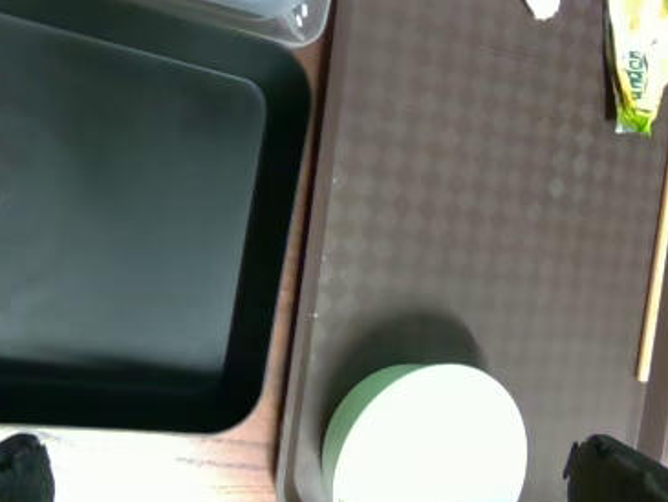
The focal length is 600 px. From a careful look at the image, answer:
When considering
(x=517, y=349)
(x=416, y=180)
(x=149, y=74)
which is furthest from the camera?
(x=517, y=349)

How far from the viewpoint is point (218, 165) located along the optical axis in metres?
0.306

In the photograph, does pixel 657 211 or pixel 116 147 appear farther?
pixel 657 211

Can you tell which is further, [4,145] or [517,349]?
[517,349]

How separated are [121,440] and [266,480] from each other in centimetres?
8.3

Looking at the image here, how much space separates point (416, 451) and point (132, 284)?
18.9cm

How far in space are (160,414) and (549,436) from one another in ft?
0.874

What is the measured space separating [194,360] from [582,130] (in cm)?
29.1

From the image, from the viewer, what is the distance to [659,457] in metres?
0.446

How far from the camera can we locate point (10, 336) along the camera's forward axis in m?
0.272

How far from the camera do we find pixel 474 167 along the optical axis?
1.215 feet

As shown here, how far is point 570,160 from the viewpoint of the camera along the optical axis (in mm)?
400

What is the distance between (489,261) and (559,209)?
0.210ft

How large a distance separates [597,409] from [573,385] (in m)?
0.030

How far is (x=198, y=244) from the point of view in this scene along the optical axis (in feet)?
1.000

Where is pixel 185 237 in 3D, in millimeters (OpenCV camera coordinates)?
(-76, -7, 302)

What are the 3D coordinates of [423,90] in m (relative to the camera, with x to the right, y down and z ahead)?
(0.052, -0.094, 0.353)

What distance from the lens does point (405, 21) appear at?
0.345 metres

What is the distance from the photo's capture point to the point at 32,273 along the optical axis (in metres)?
0.274

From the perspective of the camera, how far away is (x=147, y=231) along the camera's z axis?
0.294 m

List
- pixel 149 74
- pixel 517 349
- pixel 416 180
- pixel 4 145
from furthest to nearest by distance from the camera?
pixel 517 349 → pixel 416 180 → pixel 149 74 → pixel 4 145

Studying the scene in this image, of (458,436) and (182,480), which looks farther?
(458,436)

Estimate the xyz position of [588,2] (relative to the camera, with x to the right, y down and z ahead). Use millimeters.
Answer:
(167, -163, 398)
